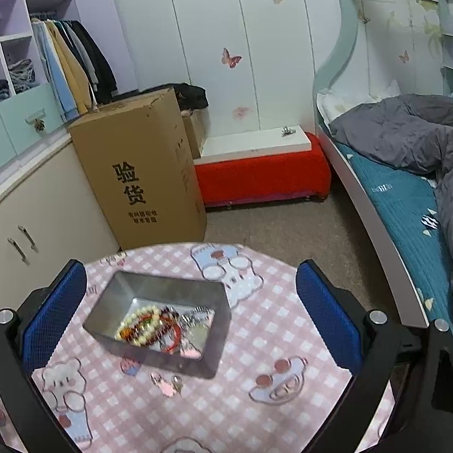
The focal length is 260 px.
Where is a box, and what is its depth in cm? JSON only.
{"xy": [194, 120], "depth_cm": 146.4}
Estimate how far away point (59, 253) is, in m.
0.97
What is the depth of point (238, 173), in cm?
143.2
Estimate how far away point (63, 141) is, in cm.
108.5
